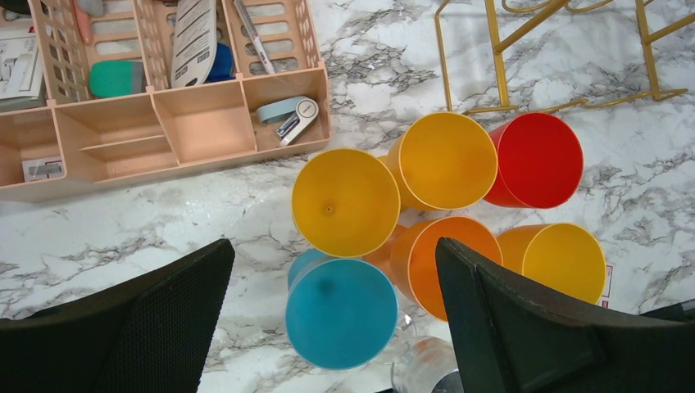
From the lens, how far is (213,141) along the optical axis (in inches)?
15.25

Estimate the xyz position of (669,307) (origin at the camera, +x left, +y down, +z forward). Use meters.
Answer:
(-0.464, 0.156, 0.512)

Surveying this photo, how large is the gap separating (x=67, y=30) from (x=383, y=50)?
348mm

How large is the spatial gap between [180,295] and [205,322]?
0.074 feet

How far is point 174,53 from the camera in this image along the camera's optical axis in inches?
15.27

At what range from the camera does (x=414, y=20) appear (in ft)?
1.55

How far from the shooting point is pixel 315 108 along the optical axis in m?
0.41

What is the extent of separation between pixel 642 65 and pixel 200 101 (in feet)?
2.08

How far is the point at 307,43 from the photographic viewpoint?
40.1cm

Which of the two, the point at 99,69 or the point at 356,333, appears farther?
the point at 99,69

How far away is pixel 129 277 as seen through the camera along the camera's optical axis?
0.38 m

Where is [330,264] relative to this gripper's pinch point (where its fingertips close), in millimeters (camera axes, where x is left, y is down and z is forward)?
(8, 30, 121)

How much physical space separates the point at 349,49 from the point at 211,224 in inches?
10.81

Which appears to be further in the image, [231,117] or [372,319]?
[231,117]

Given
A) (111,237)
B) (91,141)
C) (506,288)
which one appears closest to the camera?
(506,288)

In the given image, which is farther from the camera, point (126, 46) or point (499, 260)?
point (126, 46)

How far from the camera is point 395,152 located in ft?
0.95

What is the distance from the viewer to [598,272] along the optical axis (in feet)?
1.01

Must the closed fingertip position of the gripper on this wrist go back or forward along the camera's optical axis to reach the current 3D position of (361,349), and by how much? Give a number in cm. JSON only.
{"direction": "forward", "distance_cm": 11.9}

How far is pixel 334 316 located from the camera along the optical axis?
11.47 inches

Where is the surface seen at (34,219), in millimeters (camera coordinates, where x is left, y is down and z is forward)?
(333, 20, 370)

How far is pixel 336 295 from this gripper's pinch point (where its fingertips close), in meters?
0.16

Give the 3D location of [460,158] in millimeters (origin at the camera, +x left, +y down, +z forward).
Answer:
(-101, -39, 327)

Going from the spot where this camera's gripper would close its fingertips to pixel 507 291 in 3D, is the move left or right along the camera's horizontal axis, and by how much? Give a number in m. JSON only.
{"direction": "right", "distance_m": 0.046}

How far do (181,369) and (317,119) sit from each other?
357 mm

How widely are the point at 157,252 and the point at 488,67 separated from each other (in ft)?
1.57

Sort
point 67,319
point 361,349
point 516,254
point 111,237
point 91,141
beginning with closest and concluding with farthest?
1. point 67,319
2. point 361,349
3. point 516,254
4. point 91,141
5. point 111,237
